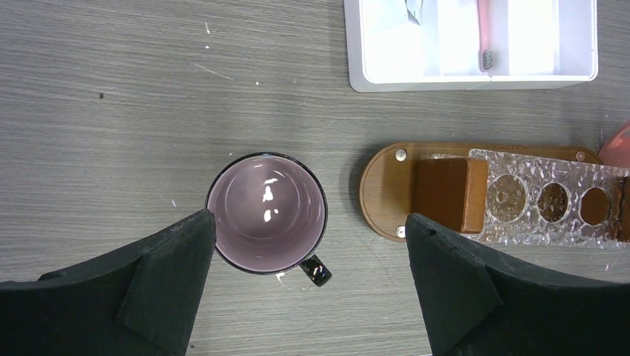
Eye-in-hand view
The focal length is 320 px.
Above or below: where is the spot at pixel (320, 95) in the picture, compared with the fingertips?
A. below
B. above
B. above
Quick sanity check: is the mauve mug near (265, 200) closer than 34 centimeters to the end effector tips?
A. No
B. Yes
B. Yes
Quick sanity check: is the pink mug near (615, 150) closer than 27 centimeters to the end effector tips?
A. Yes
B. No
B. No
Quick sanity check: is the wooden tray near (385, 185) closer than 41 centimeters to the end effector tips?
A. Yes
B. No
A. Yes
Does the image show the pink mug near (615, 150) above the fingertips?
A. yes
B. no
A. yes
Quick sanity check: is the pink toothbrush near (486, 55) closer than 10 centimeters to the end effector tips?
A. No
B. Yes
A. No
